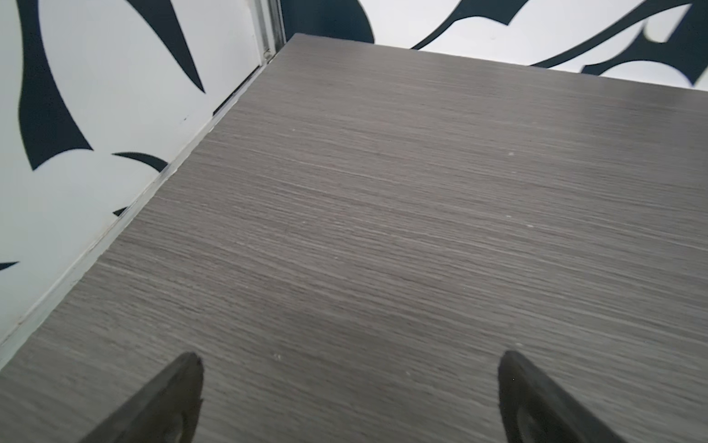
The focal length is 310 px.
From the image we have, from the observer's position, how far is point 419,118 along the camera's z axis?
1.040ft

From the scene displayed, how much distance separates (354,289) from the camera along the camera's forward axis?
0.200 m

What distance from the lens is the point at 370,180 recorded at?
0.260 m

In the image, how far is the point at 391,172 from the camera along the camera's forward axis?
26.6cm

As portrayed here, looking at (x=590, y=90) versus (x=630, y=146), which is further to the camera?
(x=590, y=90)

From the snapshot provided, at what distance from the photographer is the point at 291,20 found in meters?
0.431

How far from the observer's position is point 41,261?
0.755 feet

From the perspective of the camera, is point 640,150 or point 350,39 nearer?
point 640,150

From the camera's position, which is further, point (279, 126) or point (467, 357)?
point (279, 126)

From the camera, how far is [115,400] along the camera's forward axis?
159 mm

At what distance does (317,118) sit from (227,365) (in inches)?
8.90

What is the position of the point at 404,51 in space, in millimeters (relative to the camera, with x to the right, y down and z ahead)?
(68, -216, 407)

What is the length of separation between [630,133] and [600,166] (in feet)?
0.238

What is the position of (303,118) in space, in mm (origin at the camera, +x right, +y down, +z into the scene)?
(-54, -101, 312)

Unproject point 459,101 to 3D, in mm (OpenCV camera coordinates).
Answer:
(116, -124, 338)

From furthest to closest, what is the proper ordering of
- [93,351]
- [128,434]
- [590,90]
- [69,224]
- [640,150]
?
[590,90] → [640,150] → [69,224] → [93,351] → [128,434]

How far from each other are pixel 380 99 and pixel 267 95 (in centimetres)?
12.8

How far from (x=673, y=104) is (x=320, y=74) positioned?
15.57 inches

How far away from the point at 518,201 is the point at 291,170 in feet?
0.613

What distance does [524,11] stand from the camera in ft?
1.200

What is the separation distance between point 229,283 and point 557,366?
0.195 meters

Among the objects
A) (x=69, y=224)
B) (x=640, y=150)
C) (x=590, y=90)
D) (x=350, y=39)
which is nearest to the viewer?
(x=69, y=224)

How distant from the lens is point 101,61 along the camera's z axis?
0.238m
